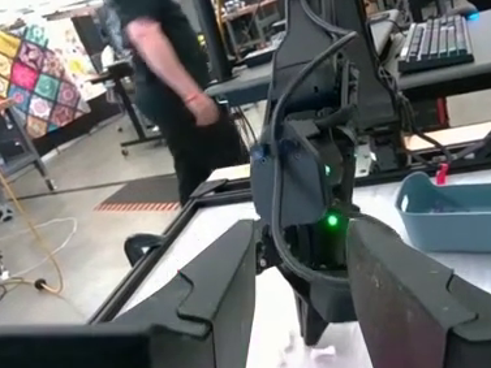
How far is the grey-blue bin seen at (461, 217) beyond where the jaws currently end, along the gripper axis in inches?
12.0 inches.

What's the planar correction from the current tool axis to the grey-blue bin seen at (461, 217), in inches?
7.8 inches right and 5.9 inches down.

